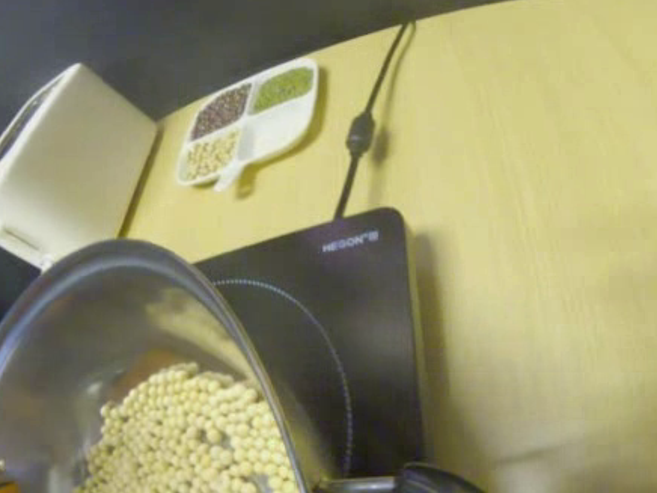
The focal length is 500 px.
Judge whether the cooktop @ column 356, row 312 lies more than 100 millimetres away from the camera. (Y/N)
Y

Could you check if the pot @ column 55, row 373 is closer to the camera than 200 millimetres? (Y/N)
N

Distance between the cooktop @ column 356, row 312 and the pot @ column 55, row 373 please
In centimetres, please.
17.7

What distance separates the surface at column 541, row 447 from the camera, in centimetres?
20.8

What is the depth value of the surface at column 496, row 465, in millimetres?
214

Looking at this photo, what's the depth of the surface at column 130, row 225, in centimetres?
49.6

